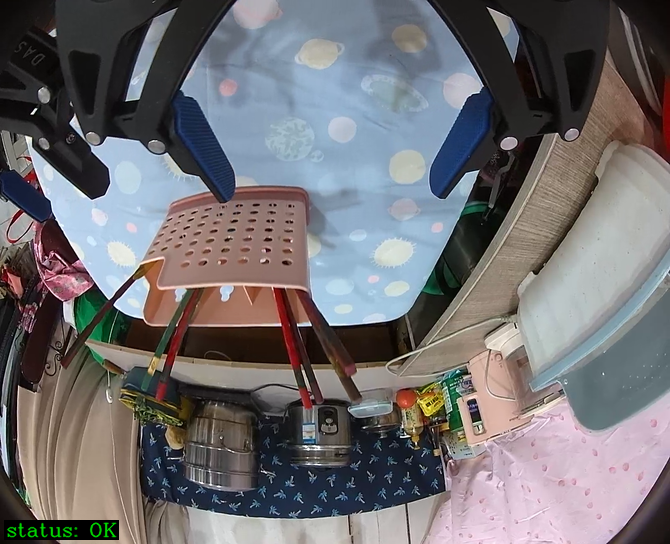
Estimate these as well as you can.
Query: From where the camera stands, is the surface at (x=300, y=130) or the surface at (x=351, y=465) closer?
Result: surface at (x=300, y=130)
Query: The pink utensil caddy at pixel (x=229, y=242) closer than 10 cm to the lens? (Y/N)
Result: N
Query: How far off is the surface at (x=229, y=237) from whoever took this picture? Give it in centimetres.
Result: 22.9
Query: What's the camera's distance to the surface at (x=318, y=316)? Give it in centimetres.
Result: 18.1
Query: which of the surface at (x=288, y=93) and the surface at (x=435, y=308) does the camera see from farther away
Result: surface at (x=435, y=308)
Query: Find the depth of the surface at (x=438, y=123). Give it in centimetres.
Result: 23.6
